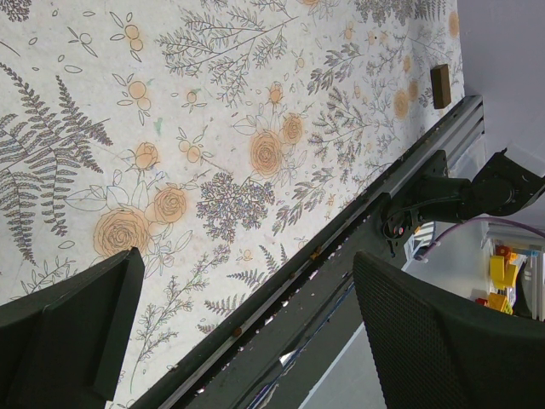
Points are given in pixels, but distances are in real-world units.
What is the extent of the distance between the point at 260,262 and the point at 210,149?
0.377 ft

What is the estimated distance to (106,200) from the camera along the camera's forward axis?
23.2 cm

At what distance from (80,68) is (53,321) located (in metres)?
0.185

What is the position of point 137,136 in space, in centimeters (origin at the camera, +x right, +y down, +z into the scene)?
(-9.2, -4.6, 24.3)

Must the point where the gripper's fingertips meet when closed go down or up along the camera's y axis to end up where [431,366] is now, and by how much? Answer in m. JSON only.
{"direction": "down", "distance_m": 0.017}

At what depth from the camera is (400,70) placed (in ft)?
1.616

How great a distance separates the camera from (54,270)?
212mm

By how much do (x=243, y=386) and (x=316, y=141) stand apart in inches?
9.80

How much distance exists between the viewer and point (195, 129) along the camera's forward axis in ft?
0.906

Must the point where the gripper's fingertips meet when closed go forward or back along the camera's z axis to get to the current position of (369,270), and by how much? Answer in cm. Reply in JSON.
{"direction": "back", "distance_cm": 1.8}

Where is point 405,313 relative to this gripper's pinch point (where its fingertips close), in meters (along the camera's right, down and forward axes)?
(0.047, 0.009, -0.049)

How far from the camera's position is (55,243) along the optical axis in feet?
0.696

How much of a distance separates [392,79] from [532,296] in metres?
0.964

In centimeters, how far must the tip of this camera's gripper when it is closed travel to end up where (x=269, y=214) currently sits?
19.3

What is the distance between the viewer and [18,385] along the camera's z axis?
0.067 m

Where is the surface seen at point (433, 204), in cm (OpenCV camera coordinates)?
(21.9, -0.1, 51.1)

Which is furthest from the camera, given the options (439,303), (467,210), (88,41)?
(467,210)

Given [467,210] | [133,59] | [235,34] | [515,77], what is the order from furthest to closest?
[515,77], [467,210], [235,34], [133,59]

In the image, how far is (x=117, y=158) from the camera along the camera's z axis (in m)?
0.235

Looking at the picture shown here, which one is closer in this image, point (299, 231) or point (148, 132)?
point (148, 132)

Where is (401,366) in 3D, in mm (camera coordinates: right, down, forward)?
(35, 45, 102)

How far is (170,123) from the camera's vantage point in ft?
0.855

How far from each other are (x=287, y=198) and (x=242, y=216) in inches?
2.33

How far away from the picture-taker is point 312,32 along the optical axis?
0.362 metres

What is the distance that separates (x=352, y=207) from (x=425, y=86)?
0.242 metres

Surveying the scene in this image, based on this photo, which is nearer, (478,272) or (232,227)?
(232,227)

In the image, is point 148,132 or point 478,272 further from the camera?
point 478,272
